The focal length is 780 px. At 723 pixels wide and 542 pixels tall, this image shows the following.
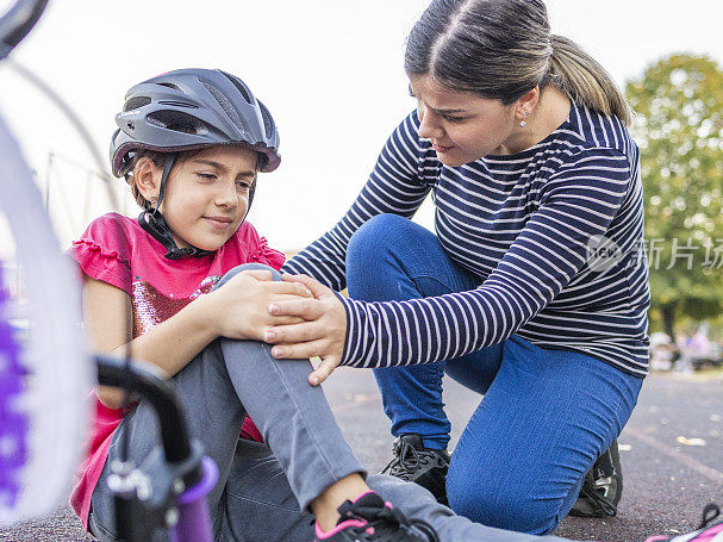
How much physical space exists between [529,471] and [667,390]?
8.88 meters

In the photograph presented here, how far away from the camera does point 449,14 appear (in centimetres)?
202

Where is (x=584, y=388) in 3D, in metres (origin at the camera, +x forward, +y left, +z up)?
(2.17, -0.62, -0.33)

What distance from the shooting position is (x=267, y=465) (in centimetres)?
192

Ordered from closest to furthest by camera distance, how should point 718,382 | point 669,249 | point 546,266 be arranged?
1. point 546,266
2. point 718,382
3. point 669,249

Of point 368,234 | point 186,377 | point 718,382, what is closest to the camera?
point 186,377

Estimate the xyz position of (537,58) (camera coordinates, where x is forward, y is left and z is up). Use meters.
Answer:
(2.06, -0.47, 0.57)

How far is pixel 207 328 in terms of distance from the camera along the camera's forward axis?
154cm

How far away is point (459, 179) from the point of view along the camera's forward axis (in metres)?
2.41

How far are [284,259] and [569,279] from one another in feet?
2.90

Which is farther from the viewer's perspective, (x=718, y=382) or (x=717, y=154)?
(x=717, y=154)

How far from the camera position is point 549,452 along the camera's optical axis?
205cm

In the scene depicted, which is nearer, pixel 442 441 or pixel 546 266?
pixel 546 266

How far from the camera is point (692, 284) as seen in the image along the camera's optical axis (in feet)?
77.9

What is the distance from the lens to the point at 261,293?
5.05ft

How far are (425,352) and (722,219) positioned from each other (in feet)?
79.4

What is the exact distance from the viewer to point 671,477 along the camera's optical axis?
345 centimetres

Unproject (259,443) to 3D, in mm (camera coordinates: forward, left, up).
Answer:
(2037, 265, -446)

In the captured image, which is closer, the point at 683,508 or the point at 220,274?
the point at 220,274

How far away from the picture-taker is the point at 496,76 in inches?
78.0

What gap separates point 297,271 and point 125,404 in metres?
0.72

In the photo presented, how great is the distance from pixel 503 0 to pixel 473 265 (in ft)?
2.69

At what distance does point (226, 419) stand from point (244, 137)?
0.81 metres
